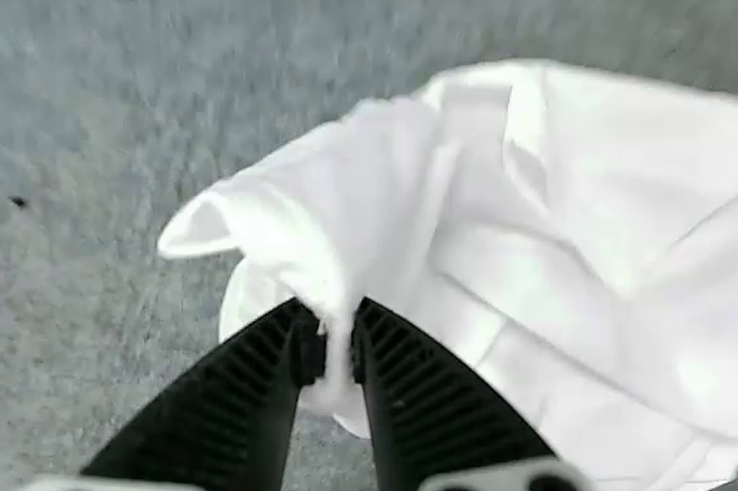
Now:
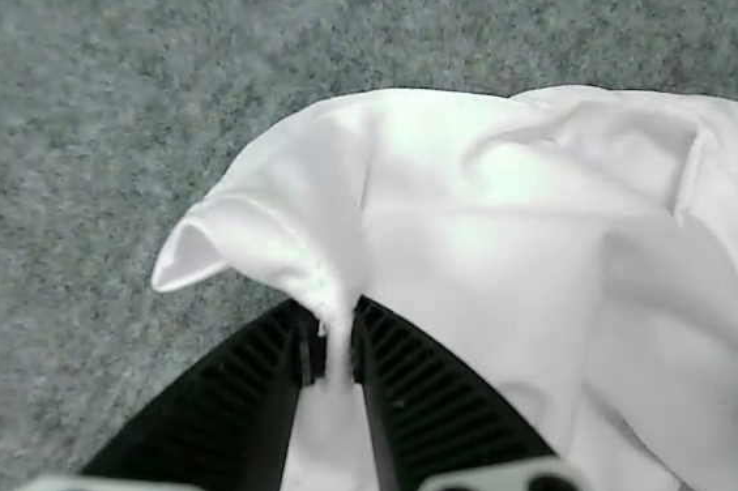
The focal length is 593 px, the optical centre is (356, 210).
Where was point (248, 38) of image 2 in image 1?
[188, 62]
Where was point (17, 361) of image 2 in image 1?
[75, 295]
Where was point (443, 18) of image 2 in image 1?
[322, 28]
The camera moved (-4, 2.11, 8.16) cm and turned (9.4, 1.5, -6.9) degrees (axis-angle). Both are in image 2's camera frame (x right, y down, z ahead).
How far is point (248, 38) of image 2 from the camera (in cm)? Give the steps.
Same point in image 1: (188, 62)
Lens distortion: small
Without the rotation = (188, 62) rotated by (-9.4, -1.5, 6.9) degrees = (189, 142)
Shift in y = 142 − 38 = 104 px
Pixels from centre = 142 − 210 = -68 px
Depth = (focal length × move down − pixels from centre × move ahead) / shift = (593 × 2.11 − (-68) × 8.16) / 104 = (1251.23 − (-554.88)) / 104 = 1806.11 / 104 = 17.4 cm
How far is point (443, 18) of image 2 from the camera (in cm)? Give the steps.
Same point in image 1: (322, 28)
Lens distortion: small
Without the rotation = (322, 28) rotated by (-9.4, -1.5, 6.9) degrees = (324, 126)
Shift in x = 324 − 443 = -119 px
Pixels from centre = 324 − 356 = -32 px
Depth = (focal length × move right − pixels from centre × move ahead) / shift = (593 × (-4) − (-32) × 8.16) / (-119) = (-2372 − (-261.12)) / (-119) = -2110.88 / (-119) = 17.7 cm
